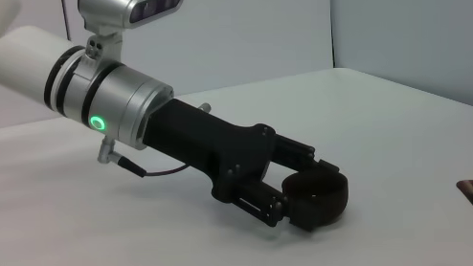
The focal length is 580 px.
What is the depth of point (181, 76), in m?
0.85
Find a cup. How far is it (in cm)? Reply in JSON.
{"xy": [318, 195], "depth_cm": 43.5}
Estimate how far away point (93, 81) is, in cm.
45.3
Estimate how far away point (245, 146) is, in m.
0.44
